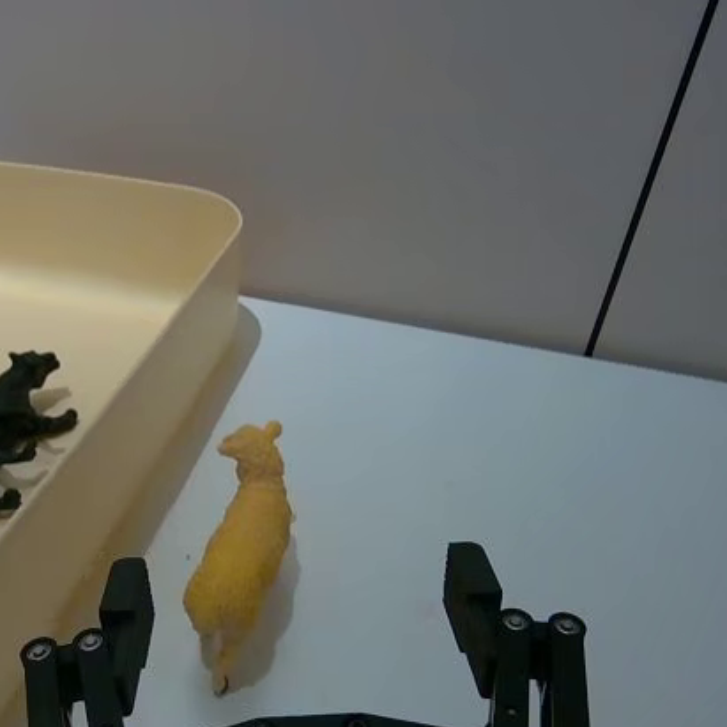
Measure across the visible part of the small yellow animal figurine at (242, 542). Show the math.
Real span ≈ 10.1 cm
Endpoints: (212, 675), (271, 421)
Span in pixels = sqrt((271 - 212)^2 + (675 - 421)^2) = 261 px
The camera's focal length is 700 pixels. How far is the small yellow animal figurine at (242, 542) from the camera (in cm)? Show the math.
Depth = focal length * real span / span in pixels = 700 * 10.1 / 261 = 27.1 cm
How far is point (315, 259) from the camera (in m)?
0.46
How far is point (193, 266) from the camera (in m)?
0.44
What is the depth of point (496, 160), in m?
0.40
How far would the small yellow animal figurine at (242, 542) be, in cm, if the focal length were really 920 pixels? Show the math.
Depth = focal length * real span / span in pixels = 920 * 10.1 / 261 = 35.6 cm
